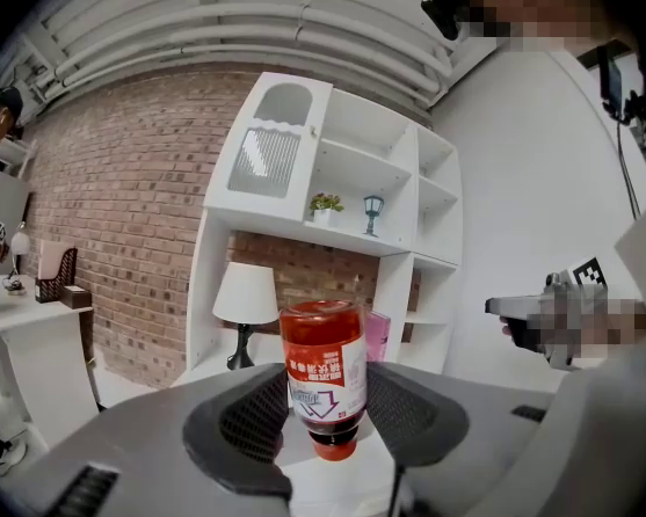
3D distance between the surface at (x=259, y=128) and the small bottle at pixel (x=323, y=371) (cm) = 70
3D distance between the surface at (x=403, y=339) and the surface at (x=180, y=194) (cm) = 139
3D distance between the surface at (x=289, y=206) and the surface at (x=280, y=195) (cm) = 5
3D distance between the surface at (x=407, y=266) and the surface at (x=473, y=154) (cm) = 93
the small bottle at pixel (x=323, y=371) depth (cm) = 8
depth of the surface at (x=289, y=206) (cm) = 50
